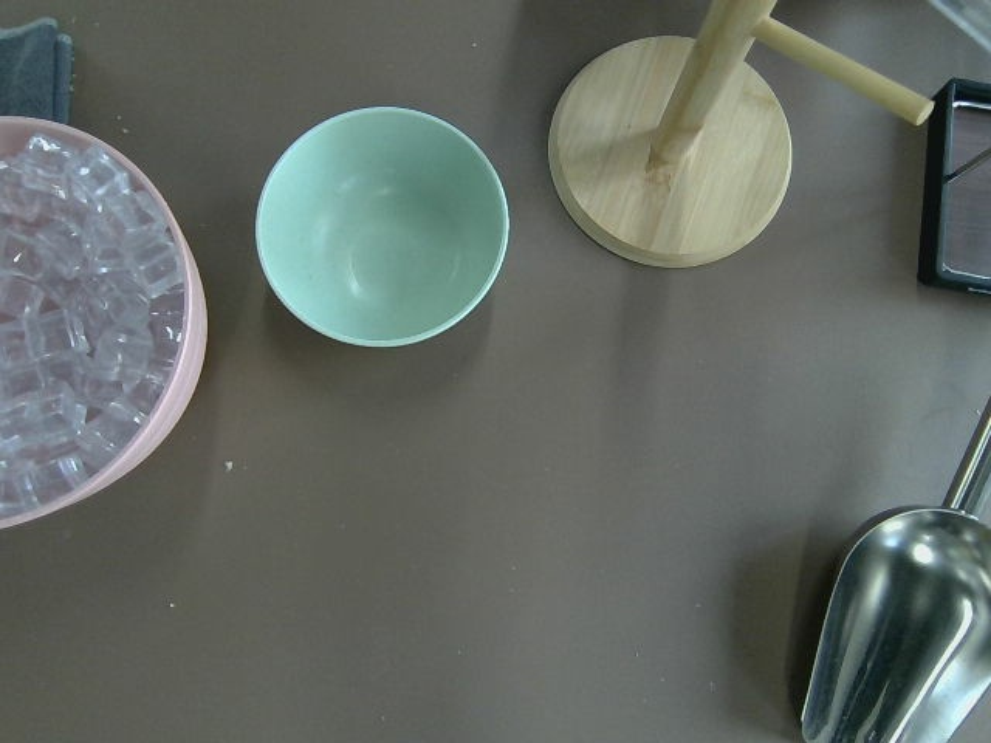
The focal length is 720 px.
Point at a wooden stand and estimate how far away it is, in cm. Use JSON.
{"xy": [668, 147], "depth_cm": 42.2}
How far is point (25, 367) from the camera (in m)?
0.377
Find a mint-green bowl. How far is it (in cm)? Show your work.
Position in the image: (383, 223)
Endpoints: (256, 227), (508, 227)
Apparent size = 508 - 256 = 252 px
Physical size ≈ 13.5 cm
Distance from the camera = focal length × physical size / apparent size = 720 × 13.5 / 252 = 38.6 cm
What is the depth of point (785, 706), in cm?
39.6
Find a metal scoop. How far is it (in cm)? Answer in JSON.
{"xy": [906, 636], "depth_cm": 38.2}
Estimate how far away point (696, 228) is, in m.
0.433
